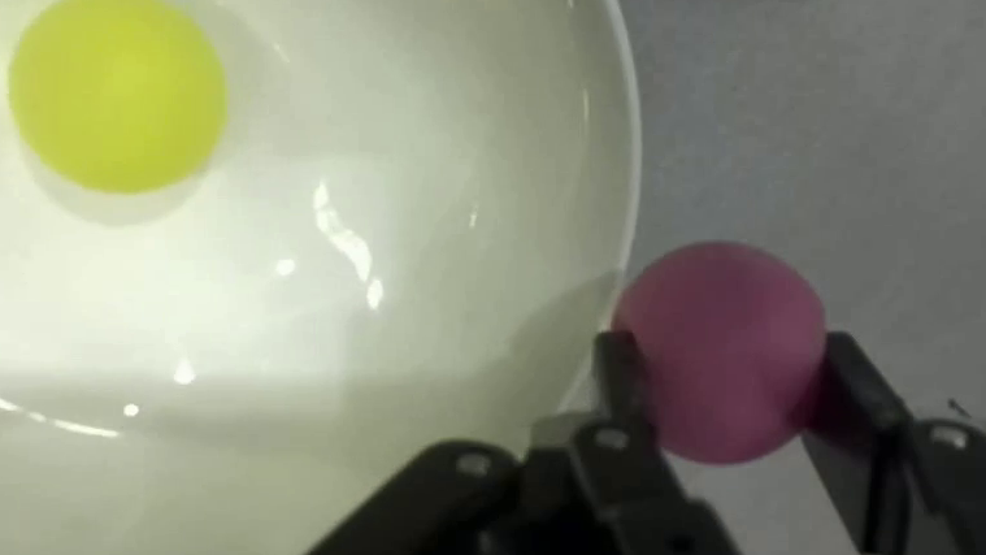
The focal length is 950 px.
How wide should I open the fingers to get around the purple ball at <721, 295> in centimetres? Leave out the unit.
3.6
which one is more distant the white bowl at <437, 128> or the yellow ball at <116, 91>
white bowl
